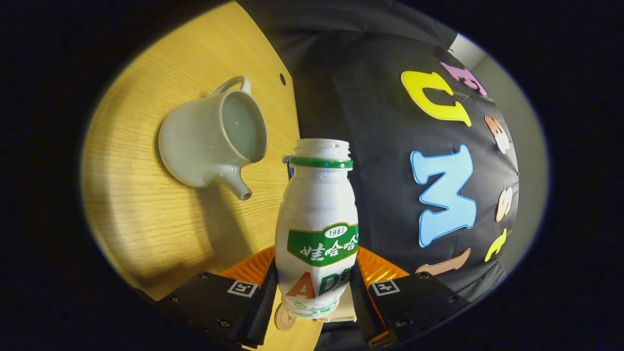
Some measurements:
1. the depth at the spot at pixel [351, 123], in inches? Answer in a sentence.
The camera's distance to the spot at pixel [351, 123] comes out to 17.8 inches.
2. Which is farther away in this picture, the spot at pixel [341, 188] or the spot at pixel [328, 72]? Answer in a sentence.
Of the spot at pixel [341, 188] and the spot at pixel [328, 72], the camera is farther from the spot at pixel [328, 72].
3. Which is farther away in this picture, the spot at pixel [367, 164] or the spot at pixel [314, 147]? Answer in a sentence.
Of the spot at pixel [367, 164] and the spot at pixel [314, 147], the one with the larger depth is the spot at pixel [367, 164].
4. What's the depth to the spot at pixel [290, 264], in inches? Answer in a sentence.
Along the camera's viewing axis, the spot at pixel [290, 264] is 3.4 inches out.
5. I'd like the distance from the camera to the spot at pixel [321, 256]. (Unit: inches) Answer in a sentence.
The camera depth at the spot at pixel [321, 256] is 3.1 inches.
